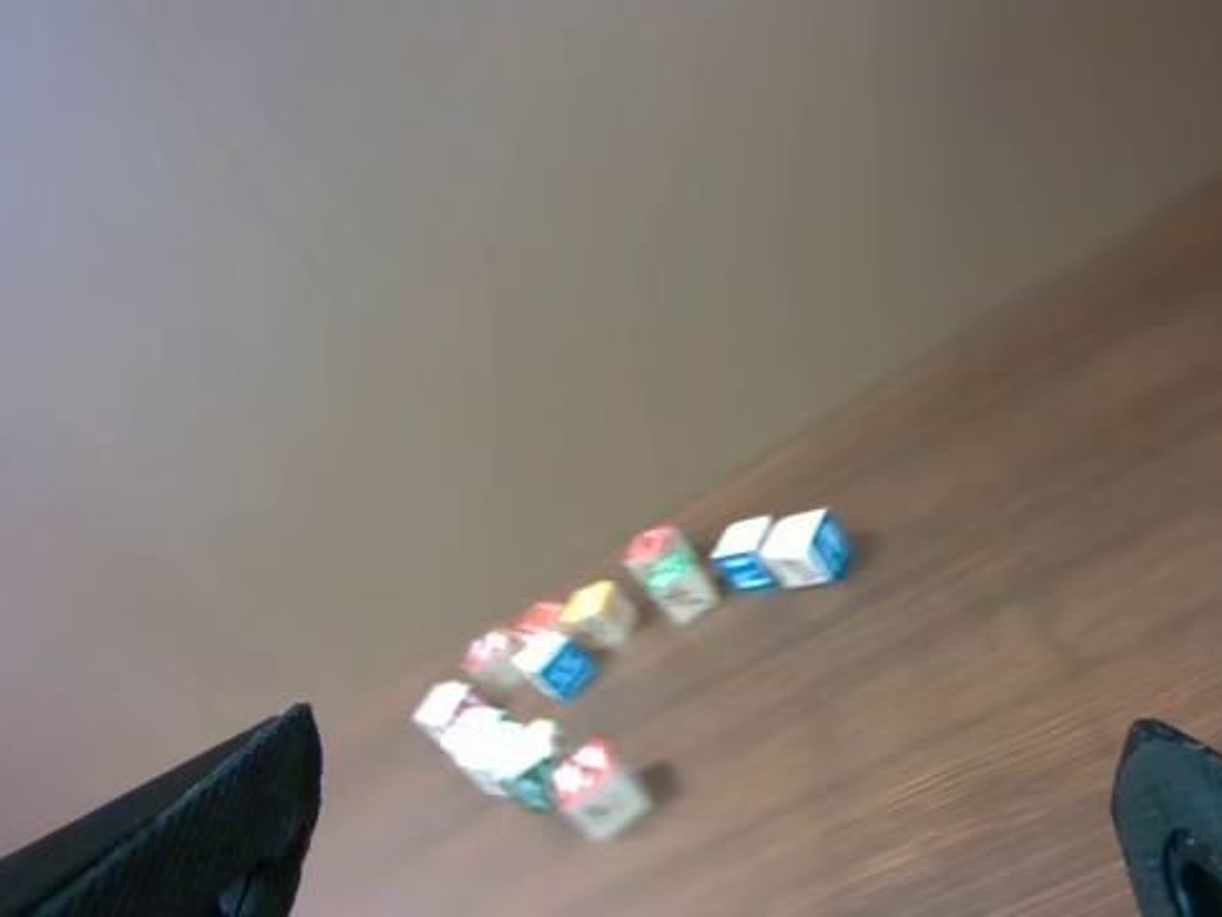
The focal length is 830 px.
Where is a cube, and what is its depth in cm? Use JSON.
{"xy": [808, 543], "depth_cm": 43.9}
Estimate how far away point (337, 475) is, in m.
0.629
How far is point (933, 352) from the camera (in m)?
0.608
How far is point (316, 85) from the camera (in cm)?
51.5
